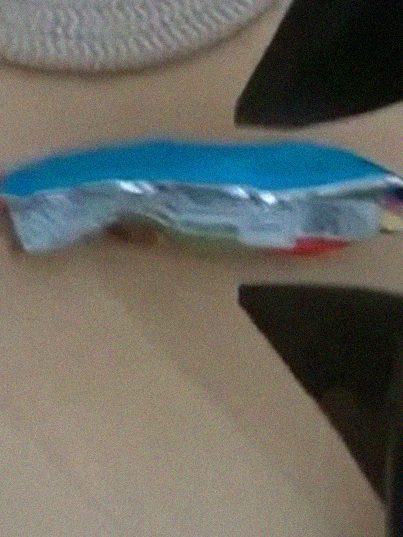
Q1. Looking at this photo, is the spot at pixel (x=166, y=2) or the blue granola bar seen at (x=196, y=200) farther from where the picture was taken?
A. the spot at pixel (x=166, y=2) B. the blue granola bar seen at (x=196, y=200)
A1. A.

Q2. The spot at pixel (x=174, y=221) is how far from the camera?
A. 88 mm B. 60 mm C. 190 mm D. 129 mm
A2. C.

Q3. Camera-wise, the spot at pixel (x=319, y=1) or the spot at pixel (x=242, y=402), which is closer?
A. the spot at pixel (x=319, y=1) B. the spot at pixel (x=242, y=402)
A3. A.

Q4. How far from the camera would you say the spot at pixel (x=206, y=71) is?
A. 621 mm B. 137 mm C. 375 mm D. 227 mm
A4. D.

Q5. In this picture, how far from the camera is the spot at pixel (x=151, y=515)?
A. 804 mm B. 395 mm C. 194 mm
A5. C.

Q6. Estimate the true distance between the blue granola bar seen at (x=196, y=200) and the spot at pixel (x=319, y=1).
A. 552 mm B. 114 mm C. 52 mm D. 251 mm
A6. B.

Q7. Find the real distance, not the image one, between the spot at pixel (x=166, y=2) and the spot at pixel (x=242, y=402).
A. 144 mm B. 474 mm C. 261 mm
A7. A.

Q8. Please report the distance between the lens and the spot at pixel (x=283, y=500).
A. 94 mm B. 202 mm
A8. B.

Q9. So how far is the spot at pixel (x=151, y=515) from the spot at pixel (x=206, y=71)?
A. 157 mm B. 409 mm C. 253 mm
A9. A.

